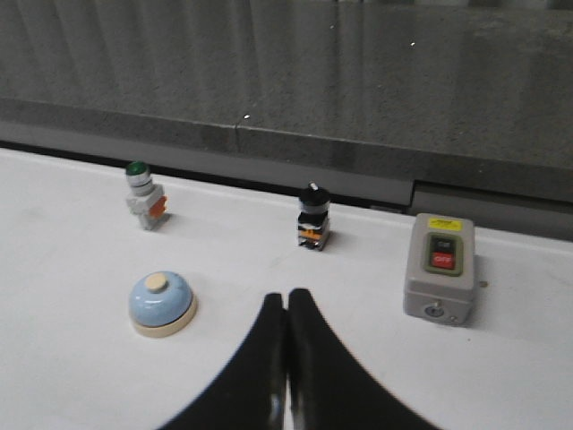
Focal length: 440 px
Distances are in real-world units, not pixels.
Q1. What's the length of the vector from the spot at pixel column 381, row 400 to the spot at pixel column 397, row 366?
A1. approx. 34.4 cm

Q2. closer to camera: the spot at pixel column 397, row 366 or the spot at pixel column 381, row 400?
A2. the spot at pixel column 381, row 400

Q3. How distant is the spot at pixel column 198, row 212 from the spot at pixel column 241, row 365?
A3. approx. 50.2 cm

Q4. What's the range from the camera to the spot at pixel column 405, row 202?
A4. approx. 55.2 cm

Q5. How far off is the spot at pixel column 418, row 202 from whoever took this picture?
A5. approx. 54.3 cm

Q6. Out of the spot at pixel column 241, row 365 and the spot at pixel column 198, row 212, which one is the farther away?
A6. the spot at pixel column 198, row 212

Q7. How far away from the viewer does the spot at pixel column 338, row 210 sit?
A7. approx. 56.0 cm

